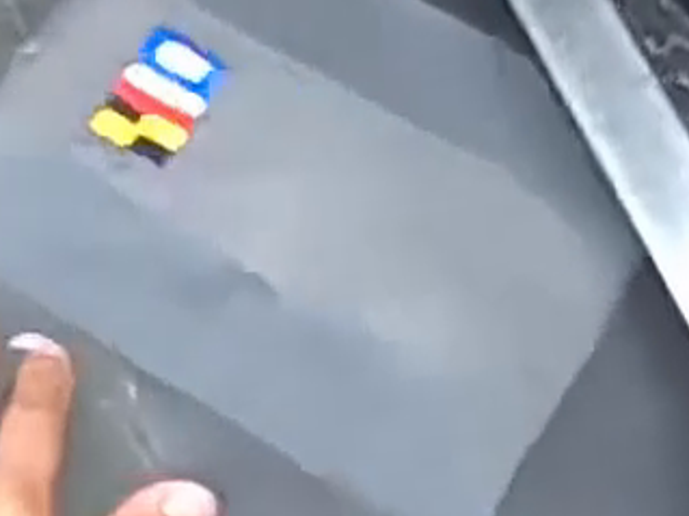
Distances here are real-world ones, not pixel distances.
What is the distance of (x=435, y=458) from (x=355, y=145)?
0.385 feet

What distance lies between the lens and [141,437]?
1.613 ft

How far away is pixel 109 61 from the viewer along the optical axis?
535 millimetres

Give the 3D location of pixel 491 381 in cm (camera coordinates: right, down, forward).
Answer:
(4.9, 4.1, 50.7)

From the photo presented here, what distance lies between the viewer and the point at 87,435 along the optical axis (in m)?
0.490

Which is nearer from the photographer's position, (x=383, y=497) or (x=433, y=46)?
(x=383, y=497)

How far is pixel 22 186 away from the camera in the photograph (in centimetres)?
51.3

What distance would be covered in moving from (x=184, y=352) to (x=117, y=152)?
7.7 centimetres

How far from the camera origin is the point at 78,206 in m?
0.517

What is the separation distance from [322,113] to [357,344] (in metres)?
0.088

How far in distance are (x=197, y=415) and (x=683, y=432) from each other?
0.158 meters

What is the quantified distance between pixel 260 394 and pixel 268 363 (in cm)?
1.1

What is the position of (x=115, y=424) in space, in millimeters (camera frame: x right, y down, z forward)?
(-76, 55, 493)

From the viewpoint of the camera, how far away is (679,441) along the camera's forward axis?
0.497 metres

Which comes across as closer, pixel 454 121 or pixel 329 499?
pixel 329 499

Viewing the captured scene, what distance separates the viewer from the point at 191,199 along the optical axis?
20.80 inches

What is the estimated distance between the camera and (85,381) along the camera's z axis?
0.497m

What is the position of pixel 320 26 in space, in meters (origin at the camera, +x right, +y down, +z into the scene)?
(-0.009, -0.085, 0.553)

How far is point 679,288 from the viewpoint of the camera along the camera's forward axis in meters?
0.486

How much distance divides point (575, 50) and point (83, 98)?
6.74 inches
